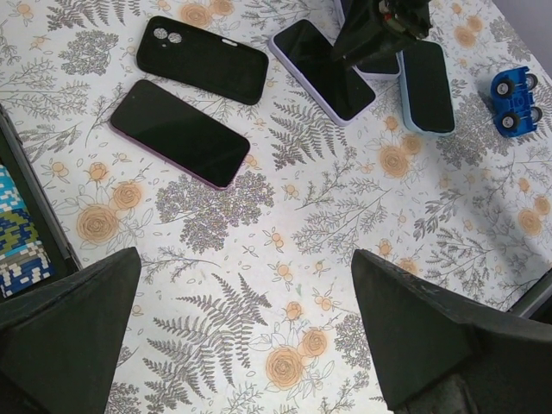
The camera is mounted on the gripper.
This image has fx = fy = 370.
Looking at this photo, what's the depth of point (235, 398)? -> around 353 mm
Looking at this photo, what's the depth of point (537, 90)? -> around 629 mm
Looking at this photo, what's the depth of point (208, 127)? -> around 415 mm
